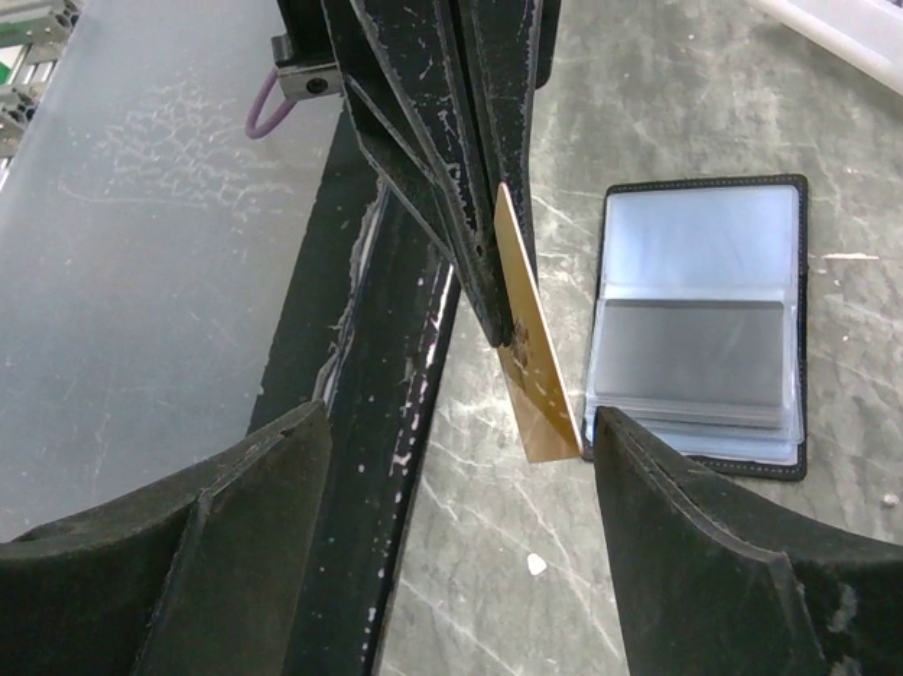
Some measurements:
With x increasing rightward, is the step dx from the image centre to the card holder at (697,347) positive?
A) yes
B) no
A)
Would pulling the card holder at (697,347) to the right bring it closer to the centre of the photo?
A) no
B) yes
A)
